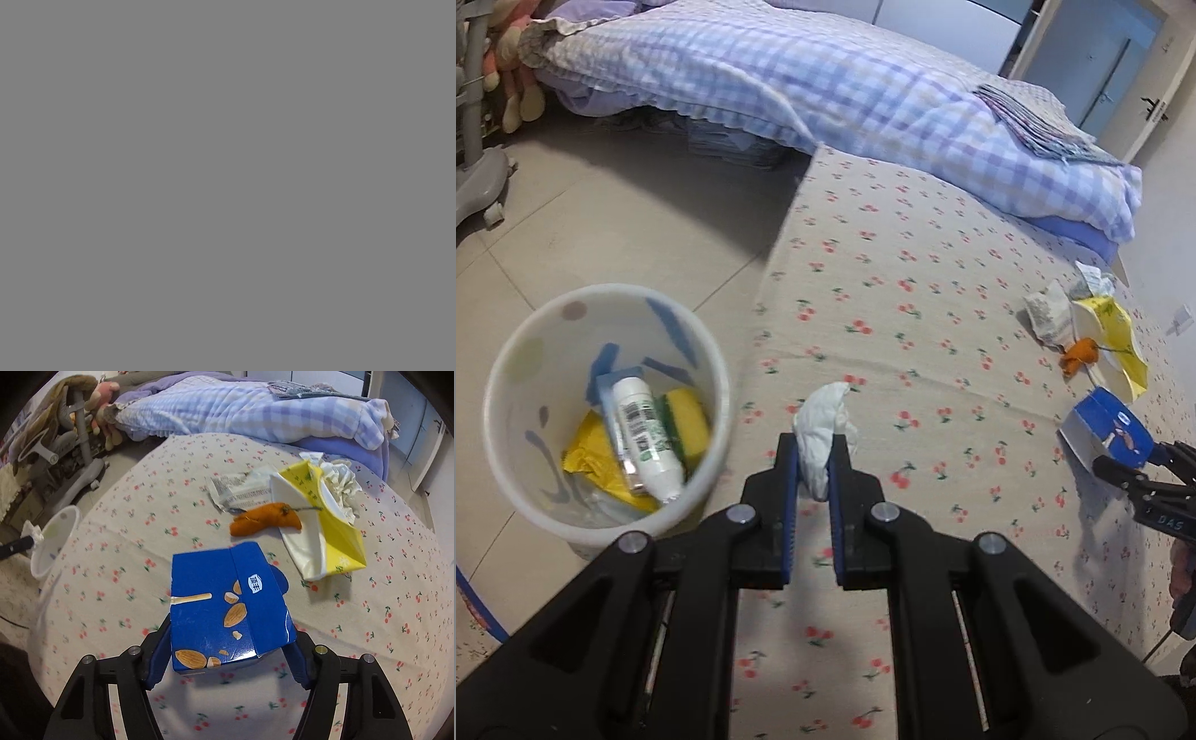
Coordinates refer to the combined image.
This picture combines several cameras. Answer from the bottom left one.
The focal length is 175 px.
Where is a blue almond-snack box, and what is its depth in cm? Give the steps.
Pixel: (224, 612)
Opposite edges: (170, 616), (283, 596)
Apparent size = √((283 - 170)² + (616 - 596)²) = 115 px
Actual size ≈ 6.3 cm
Depth = focal length × actual size / apparent size = 175 × 6.3 / 115 = 9.6 cm
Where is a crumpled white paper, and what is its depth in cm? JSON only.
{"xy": [340, 484], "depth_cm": 16.5}
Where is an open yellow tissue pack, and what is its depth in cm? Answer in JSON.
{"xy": [326, 529], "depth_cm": 12.7}
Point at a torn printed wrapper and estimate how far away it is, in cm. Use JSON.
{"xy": [241, 491], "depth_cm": 18.0}
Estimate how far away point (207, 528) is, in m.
0.18
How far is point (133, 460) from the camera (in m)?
0.90
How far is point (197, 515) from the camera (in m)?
0.19
